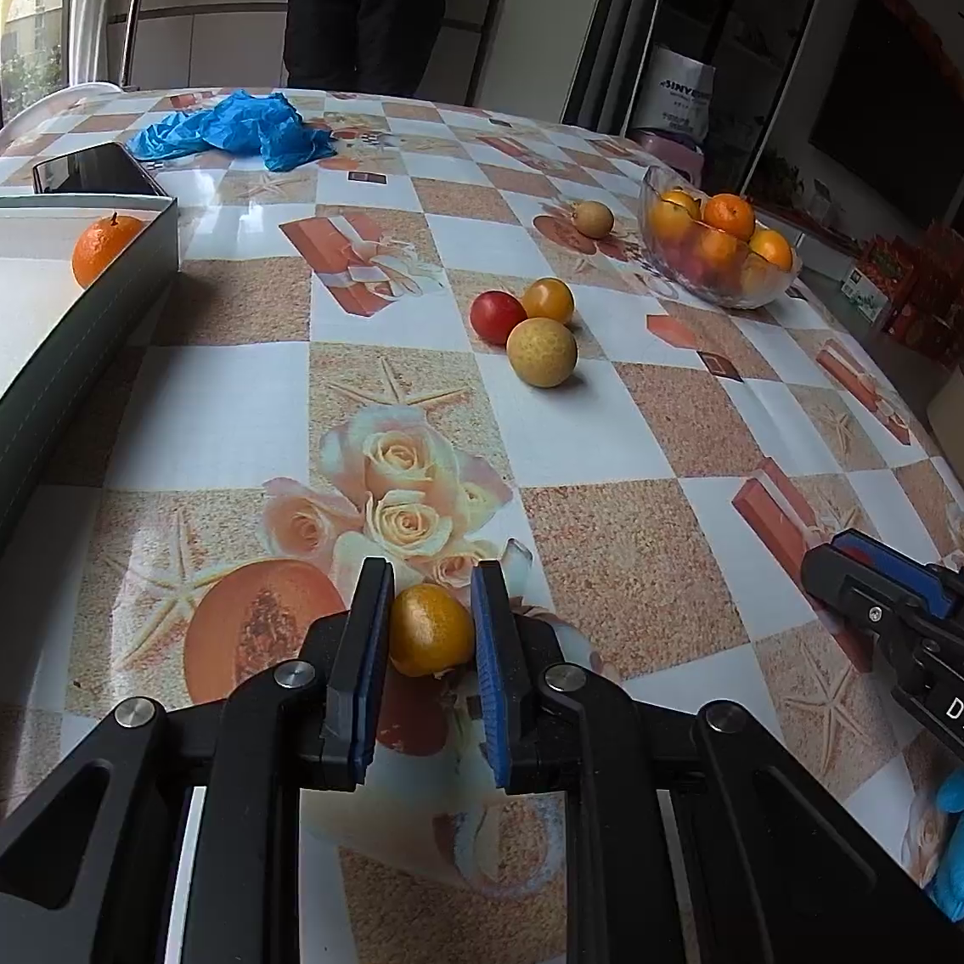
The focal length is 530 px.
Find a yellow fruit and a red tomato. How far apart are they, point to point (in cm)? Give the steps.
Yellow fruit: at (544, 350), depth ≈ 18.1 cm
Red tomato: at (496, 312), depth ≈ 19.8 cm
Offset in the image plane ≈ 2.3 cm
Depth offset = 19.8 − 18.1 = 1.7 cm
Total distance = √(offset in the image plane² + depth offset²) = √(2.3² + 1.7²) = 2.9 cm
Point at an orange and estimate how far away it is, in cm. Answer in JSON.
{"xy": [104, 239], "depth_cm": 16.5}
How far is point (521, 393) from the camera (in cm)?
19.1
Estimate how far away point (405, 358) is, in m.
0.191
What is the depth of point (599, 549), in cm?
15.0
